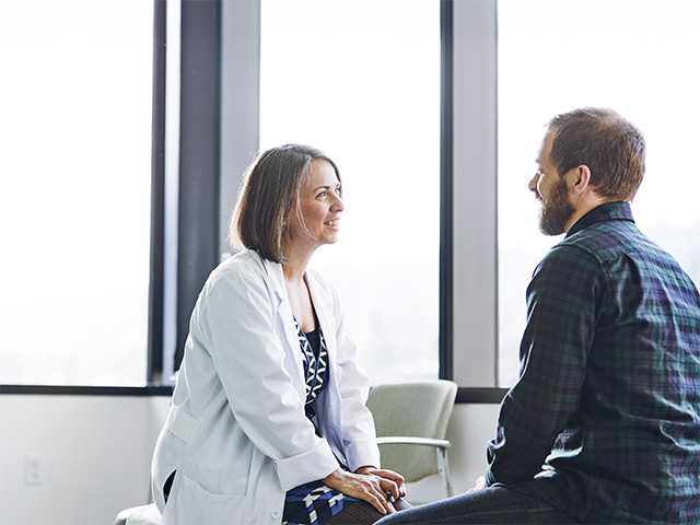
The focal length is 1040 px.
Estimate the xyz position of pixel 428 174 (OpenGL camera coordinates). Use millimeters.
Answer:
(298, 335, -3961)

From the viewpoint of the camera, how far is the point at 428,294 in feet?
12.9

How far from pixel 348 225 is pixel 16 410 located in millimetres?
1423

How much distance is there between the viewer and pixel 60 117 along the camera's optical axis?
4.04m

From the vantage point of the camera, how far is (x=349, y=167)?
13.2ft

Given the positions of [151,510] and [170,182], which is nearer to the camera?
[151,510]

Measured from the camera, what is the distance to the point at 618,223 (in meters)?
1.94

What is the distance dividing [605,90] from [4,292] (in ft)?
7.83

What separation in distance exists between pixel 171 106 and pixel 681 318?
2.62 meters

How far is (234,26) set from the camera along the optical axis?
13.6 ft

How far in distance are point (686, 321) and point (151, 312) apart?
8.16 feet

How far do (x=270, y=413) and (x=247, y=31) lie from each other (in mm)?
2365

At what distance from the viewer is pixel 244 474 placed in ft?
7.14

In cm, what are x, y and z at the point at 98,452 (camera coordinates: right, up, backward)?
(-93, -70, -384)

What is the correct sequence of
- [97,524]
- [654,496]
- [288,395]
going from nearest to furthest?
[654,496], [288,395], [97,524]

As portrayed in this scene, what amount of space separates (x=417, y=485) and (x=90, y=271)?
1.48 m

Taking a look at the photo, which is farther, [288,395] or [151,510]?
[151,510]

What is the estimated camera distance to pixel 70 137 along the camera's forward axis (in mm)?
4031

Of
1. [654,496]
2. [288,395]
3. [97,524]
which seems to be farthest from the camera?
[97,524]

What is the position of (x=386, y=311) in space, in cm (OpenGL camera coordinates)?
(14, -19, -397)

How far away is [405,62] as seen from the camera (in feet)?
13.2

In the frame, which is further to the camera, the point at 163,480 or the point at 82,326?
the point at 82,326

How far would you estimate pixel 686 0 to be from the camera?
12.4 feet
